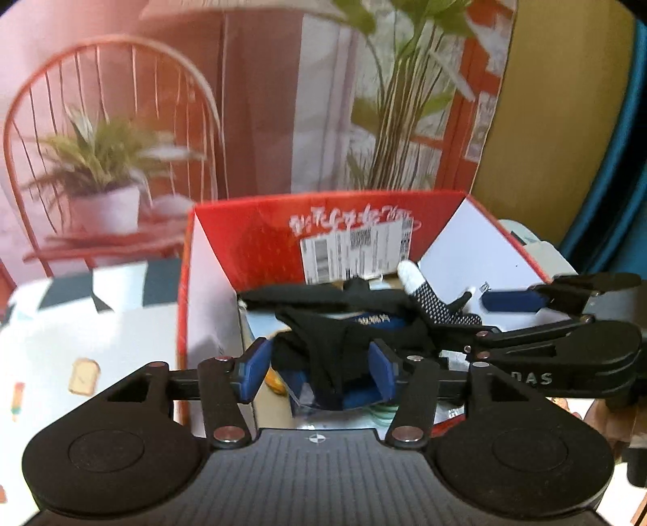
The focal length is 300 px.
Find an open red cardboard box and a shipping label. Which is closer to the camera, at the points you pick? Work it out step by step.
Open red cardboard box: at (250, 226), depth ~ 26.7 cm
Shipping label: at (356, 255), depth ~ 32.6 cm
Comparison: 26.7 < 32.6
Answer: open red cardboard box
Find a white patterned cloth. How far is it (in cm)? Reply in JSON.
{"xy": [81, 348], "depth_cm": 24.6}
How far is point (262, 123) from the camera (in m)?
0.390
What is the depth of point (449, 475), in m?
0.043
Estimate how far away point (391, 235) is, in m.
0.321
